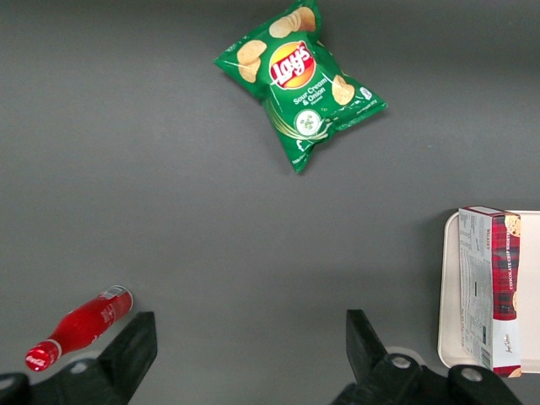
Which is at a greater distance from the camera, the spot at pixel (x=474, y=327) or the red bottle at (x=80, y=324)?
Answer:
The spot at pixel (x=474, y=327)
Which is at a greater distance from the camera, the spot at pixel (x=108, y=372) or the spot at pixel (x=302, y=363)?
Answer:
The spot at pixel (x=302, y=363)
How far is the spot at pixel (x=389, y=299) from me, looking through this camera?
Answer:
21 inches
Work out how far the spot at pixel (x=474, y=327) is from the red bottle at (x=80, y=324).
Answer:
22 inches
